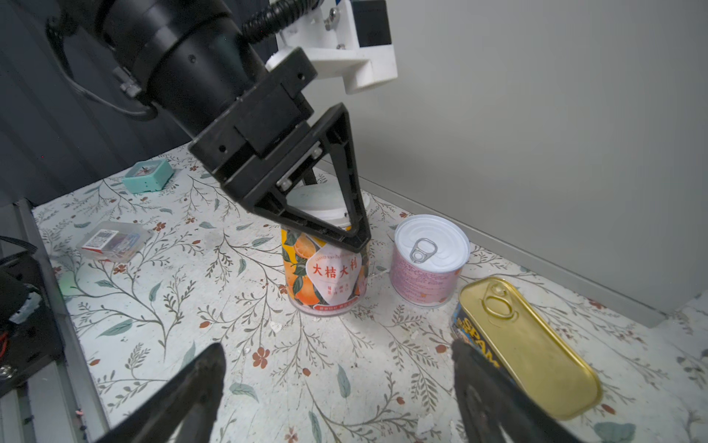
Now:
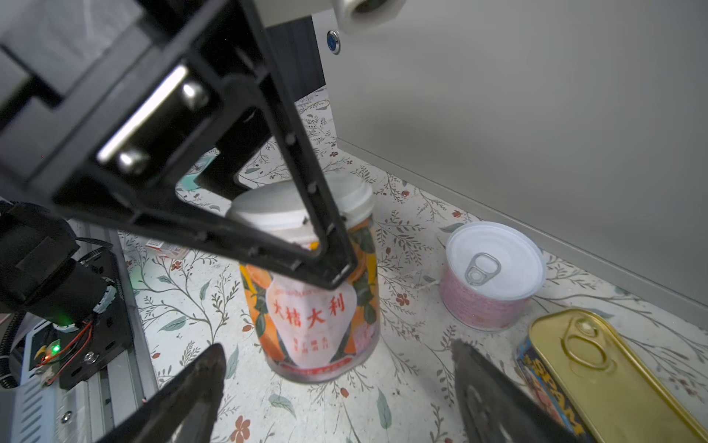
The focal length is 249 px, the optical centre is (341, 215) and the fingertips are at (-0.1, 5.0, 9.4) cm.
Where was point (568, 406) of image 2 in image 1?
[488, 350]
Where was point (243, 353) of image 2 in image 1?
[201, 348]
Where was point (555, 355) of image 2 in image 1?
[478, 312]
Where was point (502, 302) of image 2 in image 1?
[439, 274]
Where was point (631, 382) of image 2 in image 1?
[529, 326]
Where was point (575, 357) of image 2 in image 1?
[491, 311]
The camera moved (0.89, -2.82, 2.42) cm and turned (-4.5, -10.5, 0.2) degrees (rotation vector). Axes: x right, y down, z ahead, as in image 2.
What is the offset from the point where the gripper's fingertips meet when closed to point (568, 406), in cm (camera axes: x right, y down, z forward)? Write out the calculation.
Same point in image 1: (488, 350)
Lens distortion: small
Without the rotation = (488, 350) rotated by (4.5, 10.5, -0.2) degrees = (550, 341)
Parallax in y = 341 - 406 = -65 px
Pixels from centre = 341 - 215 = 126 px
Depth = (focal length × move down - pixels from centre × move ahead) / parallax = (249 × (-2.82) - 126 × 2.42) / (-65) = (-702.18 - 304.92) / (-65) = -1007.1 / (-65) = 15.5 cm
Right of the camera ≈ 14.2 cm
Down from the camera ≈ 11.1 cm
From the fingertips = (right, down, depth) - fingertips = (14.2, 11.1, 15.5) - (-0.1, 5.0, 9.4) = (14.3, 6.1, 6.1) cm
Would the fingertips close on that exact spot? no
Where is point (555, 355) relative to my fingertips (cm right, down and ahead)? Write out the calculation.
Same point in image 1: (478, 312)
Lens distortion: small
Without the rotation = (478, 312) rotated by (4.5, 10.5, -0.2) degrees = (540, 300)
Parallax in y = 300 - 355 = -55 px
Pixels from centre = 300 - 215 = 85 px
Depth = (focal length × move down - pixels from centre × move ahead) / parallax = (249 × (-2.82) - 85 × 2.42) / (-55) = (-702.18 - 205.7) / (-55) = -907.88 / (-55) = 16.5 cm
Right of the camera ≈ 14.3 cm
Down from the camera ≈ 8.7 cm
From the fingertips = (right, down, depth) - fingertips = (14.3, 8.7, 16.5) - (-0.1, 5.0, 9.4) = (14.4, 3.7, 7.1) cm
Would the fingertips close on that exact spot? no
